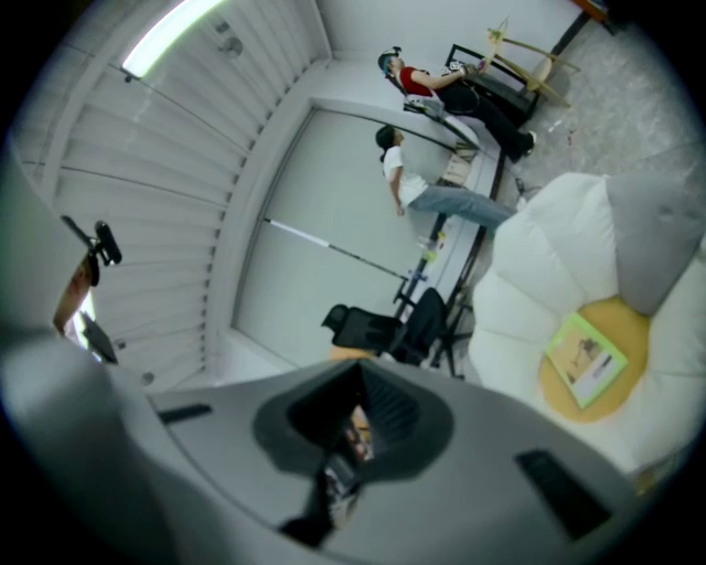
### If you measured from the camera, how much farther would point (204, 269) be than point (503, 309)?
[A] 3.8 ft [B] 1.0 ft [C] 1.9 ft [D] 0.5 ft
A

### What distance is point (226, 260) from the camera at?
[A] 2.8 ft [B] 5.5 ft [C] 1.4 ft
B

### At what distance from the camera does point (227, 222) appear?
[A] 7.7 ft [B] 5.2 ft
B

